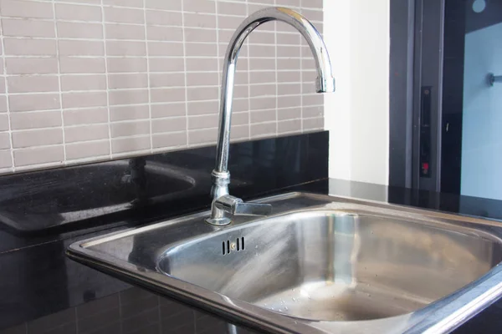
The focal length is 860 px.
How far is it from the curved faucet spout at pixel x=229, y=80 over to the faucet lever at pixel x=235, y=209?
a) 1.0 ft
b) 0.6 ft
b
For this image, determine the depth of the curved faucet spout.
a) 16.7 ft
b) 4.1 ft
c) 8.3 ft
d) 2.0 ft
b
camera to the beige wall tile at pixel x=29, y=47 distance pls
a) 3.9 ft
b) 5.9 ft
a
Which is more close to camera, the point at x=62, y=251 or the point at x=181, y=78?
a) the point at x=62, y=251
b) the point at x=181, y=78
a
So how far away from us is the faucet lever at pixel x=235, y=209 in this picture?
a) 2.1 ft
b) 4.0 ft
b
